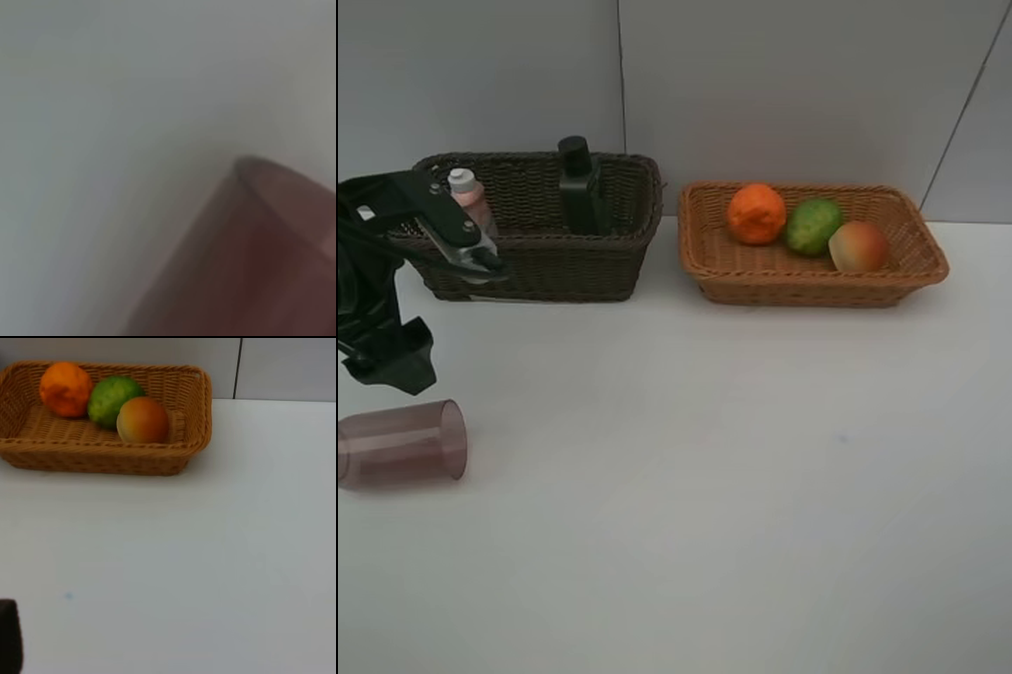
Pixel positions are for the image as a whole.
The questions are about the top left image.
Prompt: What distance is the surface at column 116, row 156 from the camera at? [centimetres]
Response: 20.2 centimetres

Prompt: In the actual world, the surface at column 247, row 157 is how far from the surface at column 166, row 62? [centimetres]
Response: 2.3 centimetres

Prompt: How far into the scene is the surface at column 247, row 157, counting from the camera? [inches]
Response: 7.9 inches

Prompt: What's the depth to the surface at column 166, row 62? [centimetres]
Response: 19.8 centimetres

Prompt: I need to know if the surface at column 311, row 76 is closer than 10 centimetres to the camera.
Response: No

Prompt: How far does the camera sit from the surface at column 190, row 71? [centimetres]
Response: 19.8 centimetres

